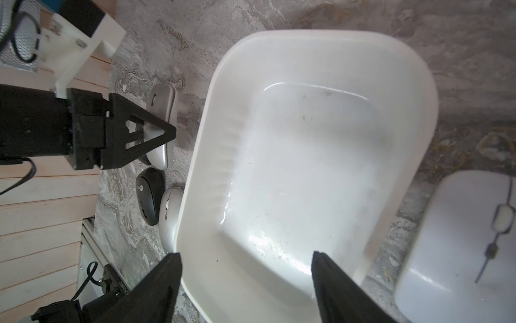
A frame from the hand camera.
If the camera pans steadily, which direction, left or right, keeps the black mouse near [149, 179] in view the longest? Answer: left
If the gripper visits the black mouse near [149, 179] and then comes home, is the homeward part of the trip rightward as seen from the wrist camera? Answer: yes
